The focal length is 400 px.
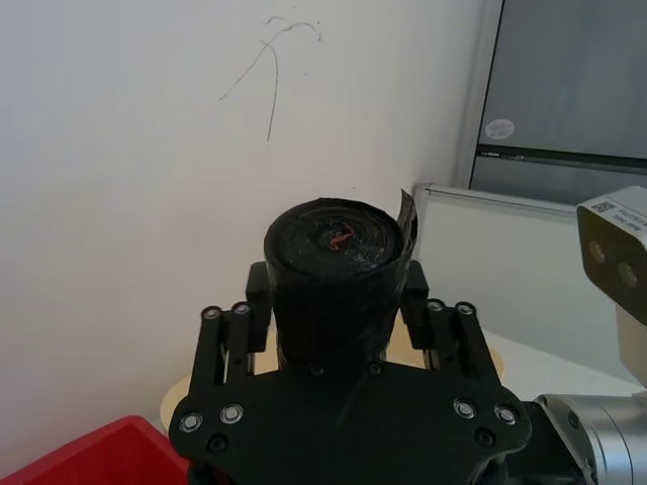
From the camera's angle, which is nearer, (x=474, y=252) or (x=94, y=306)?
(x=94, y=306)

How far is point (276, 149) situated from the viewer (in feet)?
1.552

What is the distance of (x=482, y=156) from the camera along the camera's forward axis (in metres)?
1.024

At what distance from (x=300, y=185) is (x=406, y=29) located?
12.82 inches

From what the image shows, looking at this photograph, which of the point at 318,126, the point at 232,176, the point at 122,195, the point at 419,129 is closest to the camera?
the point at 122,195

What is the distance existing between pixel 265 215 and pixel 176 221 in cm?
12.7

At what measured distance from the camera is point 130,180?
0.350 m

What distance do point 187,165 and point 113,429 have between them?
0.249 meters

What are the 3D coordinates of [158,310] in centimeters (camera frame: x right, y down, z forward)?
(-17.0, 6.9, 41.1)

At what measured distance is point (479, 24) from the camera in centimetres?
87.7

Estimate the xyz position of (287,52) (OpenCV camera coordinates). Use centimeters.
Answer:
(-3.8, -21.1, 43.4)

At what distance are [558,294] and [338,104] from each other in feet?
1.850

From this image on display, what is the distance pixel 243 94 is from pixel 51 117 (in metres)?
0.180

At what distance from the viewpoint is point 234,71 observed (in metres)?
0.392

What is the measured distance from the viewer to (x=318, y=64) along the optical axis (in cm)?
47.9

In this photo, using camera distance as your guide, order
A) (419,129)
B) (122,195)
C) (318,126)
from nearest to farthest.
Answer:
(122,195), (318,126), (419,129)

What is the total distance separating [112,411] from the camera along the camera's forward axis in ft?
1.271

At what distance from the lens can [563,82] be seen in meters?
0.893

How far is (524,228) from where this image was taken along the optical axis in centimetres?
76.9

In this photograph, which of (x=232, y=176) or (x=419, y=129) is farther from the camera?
(x=419, y=129)

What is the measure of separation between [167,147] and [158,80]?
0.058 m

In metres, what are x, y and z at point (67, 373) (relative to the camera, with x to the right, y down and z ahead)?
(-0.224, 0.114, 0.346)

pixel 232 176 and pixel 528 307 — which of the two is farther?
pixel 528 307
